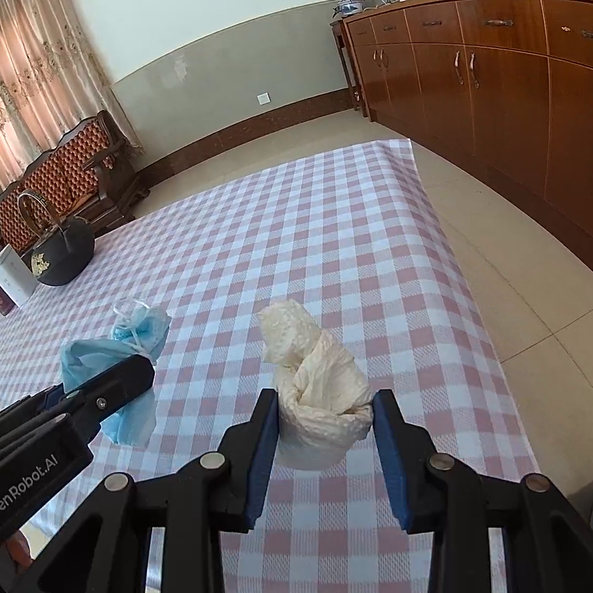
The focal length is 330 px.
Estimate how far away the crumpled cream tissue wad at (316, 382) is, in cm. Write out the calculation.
Physical span ≈ 3.3 cm
Edge pixels: (276, 389), (364, 375)
Apparent span = √((364 − 276)² + (389 − 375)²) = 89 px
Distance = focal length × physical span ÷ apparent span = 330 × 3.3 ÷ 89 = 12.2 cm
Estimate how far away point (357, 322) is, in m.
0.22
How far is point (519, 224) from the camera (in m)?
0.90
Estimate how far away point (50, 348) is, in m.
0.33
